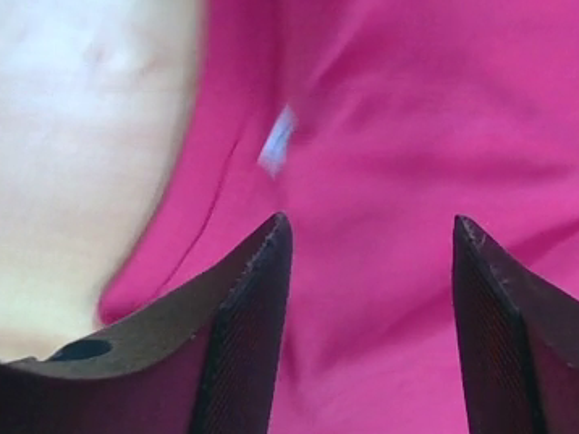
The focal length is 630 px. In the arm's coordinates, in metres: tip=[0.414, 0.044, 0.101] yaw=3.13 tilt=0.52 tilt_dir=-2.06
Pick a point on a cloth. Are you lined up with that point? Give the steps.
Cloth: pixel (445, 54)
Where the gripper would land: (309, 111)
Error right in the picture ≈ 0.051 m
Error up in the picture ≈ 0.019 m
Picture right, in the arm's axes = (cos(yaw), sin(yaw)) = (cos(3.13), sin(3.13)) = (-1.000, 0.012)
Picture up, in the arm's axes = (-sin(yaw), cos(yaw)) = (-0.012, -1.000)
Move = error right × picture right + error up × picture up = 0.051 × (-1.000, 0.012) + 0.019 × (-0.012, -1.000) = (-0.051, -0.018) m
New position = tip + move = (0.414, 0.044) + (-0.051, -0.018) = (0.363, 0.026) m
Distance to move = √((-0.051)² + (-0.018)²) = 0.054 m
Lined up (within 0.02 m)? 0.054 ≥ 0.02, so no
